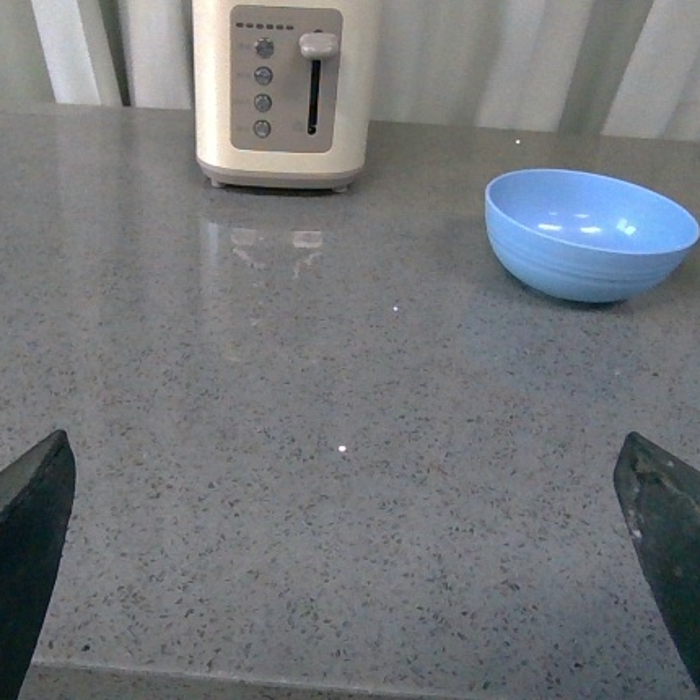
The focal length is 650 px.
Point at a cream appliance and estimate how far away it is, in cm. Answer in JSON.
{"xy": [284, 15], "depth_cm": 48.3}
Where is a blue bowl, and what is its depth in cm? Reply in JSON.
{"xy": [573, 253], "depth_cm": 38.2}
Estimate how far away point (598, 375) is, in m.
0.367
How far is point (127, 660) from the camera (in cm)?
22.0
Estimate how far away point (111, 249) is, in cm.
47.5
